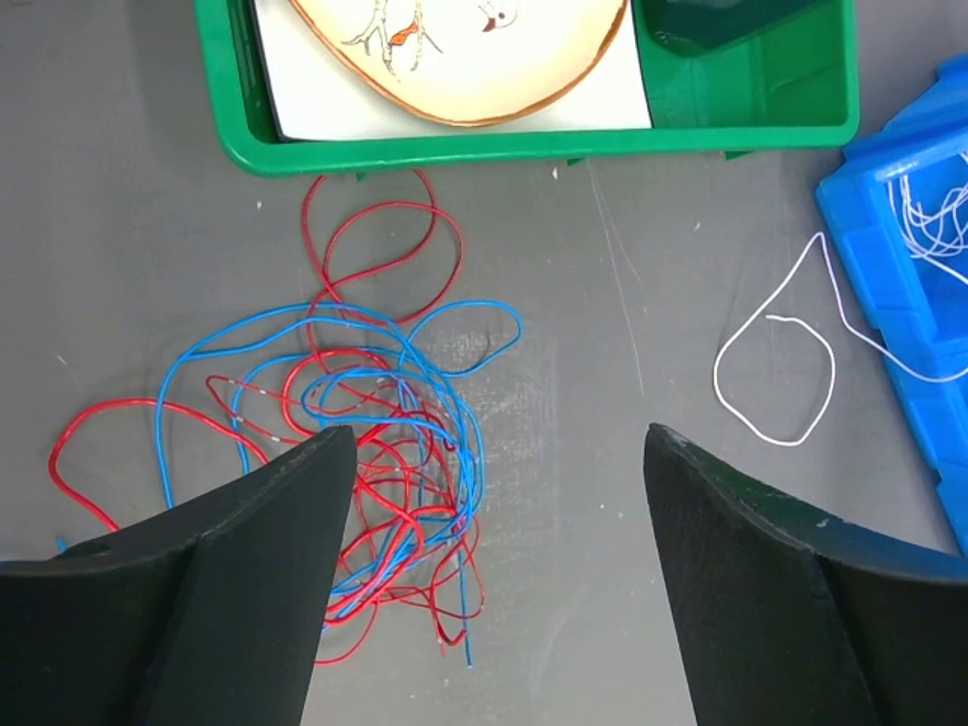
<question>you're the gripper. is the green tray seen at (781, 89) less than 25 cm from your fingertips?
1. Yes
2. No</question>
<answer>2</answer>
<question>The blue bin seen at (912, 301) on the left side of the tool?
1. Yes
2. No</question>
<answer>2</answer>
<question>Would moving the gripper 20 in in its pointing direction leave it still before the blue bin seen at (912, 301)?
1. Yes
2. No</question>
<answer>2</answer>
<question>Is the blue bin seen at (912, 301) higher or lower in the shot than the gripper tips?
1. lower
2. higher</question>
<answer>2</answer>
